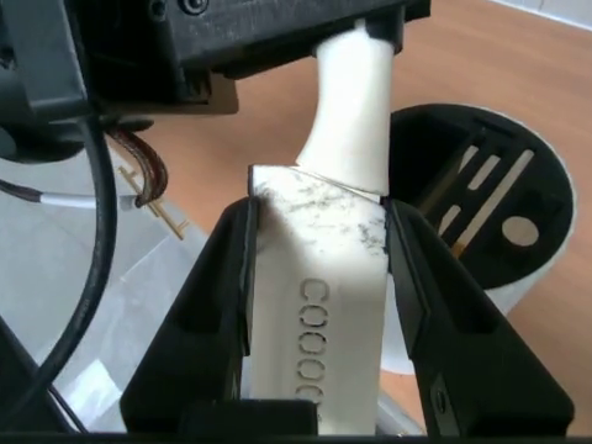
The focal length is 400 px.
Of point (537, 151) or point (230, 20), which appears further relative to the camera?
point (537, 151)

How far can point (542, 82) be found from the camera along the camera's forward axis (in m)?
0.577

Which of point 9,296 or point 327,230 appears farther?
point 9,296

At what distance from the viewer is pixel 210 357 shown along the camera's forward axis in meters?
0.075

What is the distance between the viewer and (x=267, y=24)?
0.114m

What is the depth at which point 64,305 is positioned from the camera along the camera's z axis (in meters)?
1.287

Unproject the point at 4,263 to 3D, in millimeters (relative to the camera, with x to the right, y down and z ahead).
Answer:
(-784, 111, 1068)

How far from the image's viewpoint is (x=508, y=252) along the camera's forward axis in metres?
0.234

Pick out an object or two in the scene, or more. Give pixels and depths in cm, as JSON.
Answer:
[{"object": "holder", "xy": [516, 290], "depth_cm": 23.1}, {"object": "flat slotted blade", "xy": [323, 307], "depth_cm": 13.1}, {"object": "knife block", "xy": [522, 231], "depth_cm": 24.0}]

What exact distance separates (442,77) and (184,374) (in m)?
0.640

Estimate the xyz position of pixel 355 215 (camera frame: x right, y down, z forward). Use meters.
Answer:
(0.019, -0.002, 0.129)

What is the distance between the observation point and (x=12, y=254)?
107.0cm

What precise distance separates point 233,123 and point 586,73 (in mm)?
511

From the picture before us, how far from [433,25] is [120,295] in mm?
1282

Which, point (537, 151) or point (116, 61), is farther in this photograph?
point (537, 151)

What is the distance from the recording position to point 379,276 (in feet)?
0.426

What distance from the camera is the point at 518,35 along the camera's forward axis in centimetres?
64.1

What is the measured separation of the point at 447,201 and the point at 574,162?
346 millimetres
